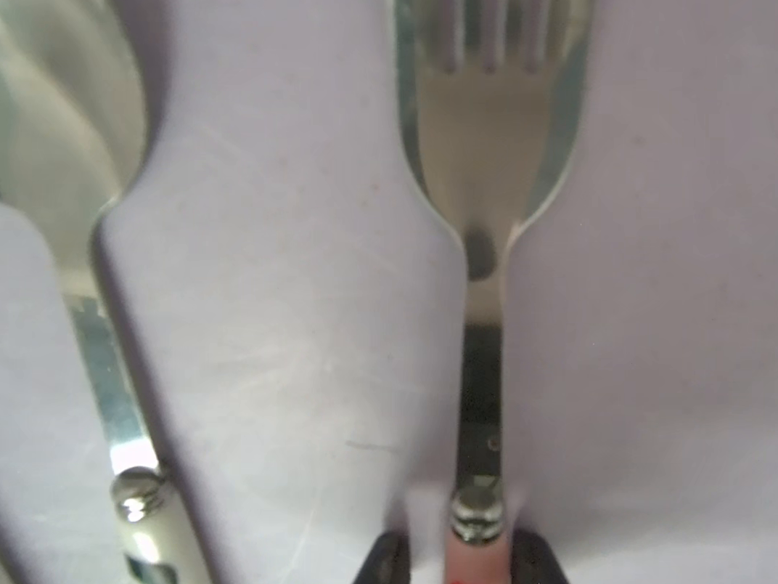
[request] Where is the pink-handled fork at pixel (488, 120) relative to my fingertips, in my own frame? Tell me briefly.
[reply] Approximately 3mm to the right, 76mm up and 1mm forward.
